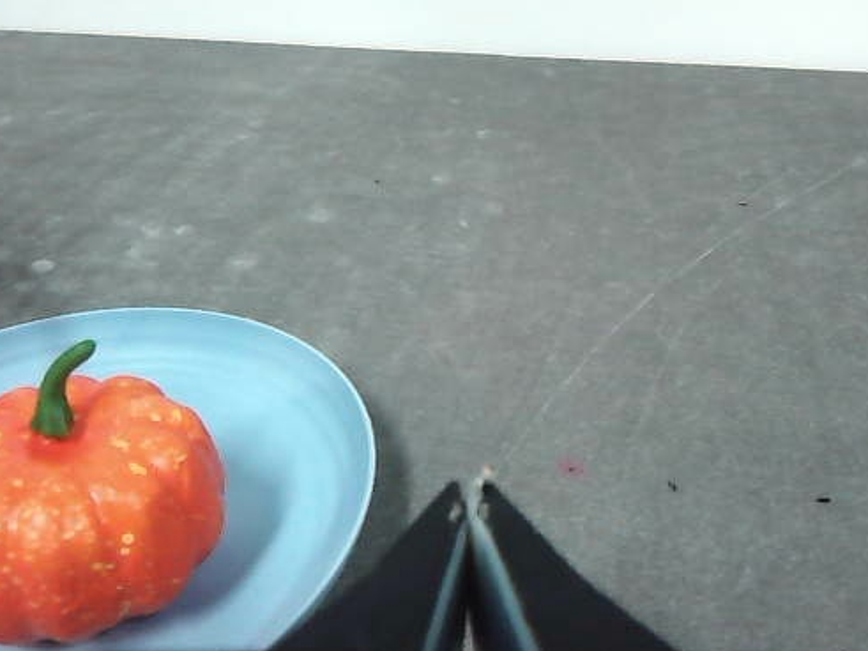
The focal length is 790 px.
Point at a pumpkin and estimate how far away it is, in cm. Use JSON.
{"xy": [68, 505], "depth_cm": 21.1}
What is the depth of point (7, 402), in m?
0.239
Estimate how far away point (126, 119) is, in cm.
58.8
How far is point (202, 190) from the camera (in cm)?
49.3
